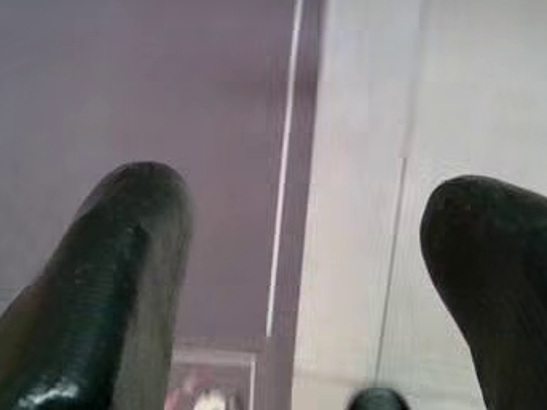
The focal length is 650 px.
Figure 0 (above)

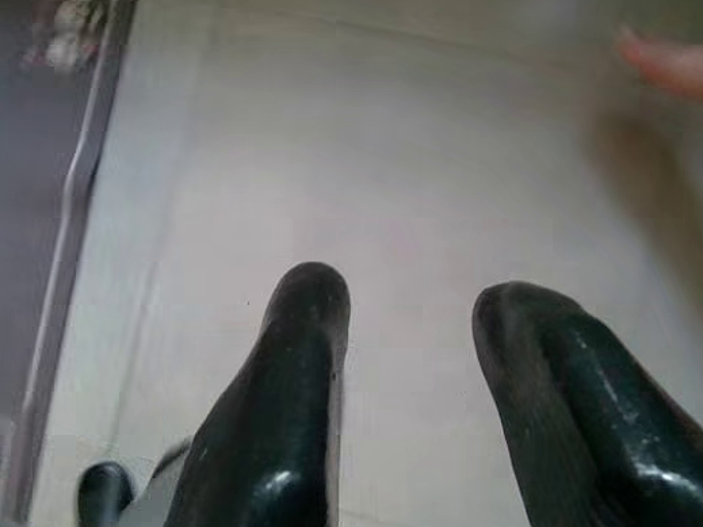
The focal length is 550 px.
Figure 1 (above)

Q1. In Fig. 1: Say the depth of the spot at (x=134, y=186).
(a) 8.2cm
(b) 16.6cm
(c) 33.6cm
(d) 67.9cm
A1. d

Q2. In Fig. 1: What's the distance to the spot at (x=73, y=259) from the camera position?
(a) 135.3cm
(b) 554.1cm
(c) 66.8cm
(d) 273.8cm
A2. c

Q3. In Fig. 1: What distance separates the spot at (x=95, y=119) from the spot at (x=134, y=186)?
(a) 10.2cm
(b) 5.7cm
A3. a

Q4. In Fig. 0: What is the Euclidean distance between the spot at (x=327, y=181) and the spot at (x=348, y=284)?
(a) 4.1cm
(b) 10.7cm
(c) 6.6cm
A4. b

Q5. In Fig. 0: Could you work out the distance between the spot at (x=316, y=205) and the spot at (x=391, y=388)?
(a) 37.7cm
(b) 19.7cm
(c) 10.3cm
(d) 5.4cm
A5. b

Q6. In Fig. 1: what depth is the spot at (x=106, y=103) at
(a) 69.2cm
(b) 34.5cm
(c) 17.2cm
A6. a

